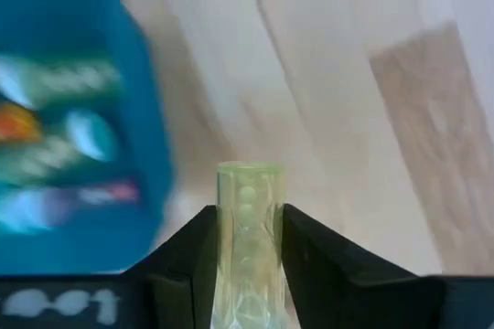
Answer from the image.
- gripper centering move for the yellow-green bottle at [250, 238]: Left by 1 mm and down by 3 mm.
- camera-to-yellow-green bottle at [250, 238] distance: 102 mm.
